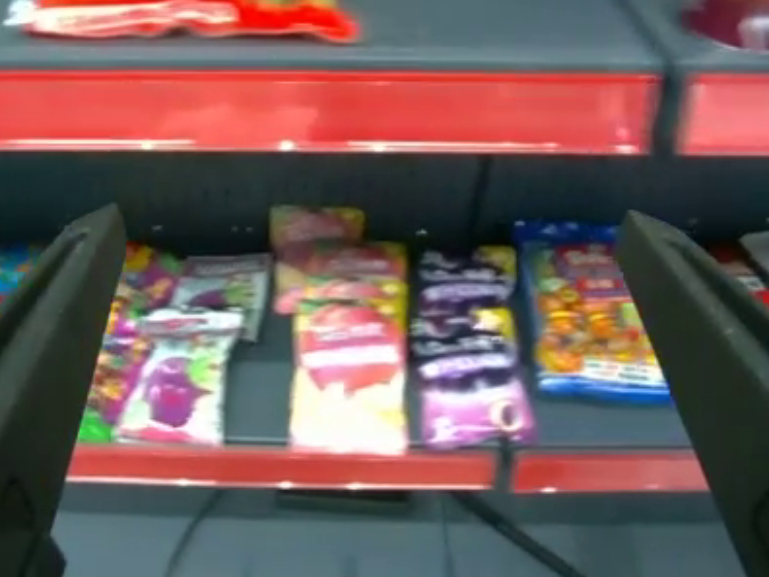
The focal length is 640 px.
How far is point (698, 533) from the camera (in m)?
0.942
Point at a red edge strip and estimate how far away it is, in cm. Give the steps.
Location: (37, 111)
Opposite edges: (182, 71), (182, 147)
Size in the image = 147 - 71 = 76 px
Real size ~ 3.8 cm
Distance = focal length * real size / size in the image = 640 * 3.8 / 76 = 32.0 cm
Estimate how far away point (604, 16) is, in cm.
35.9
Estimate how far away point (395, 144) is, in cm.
32.8
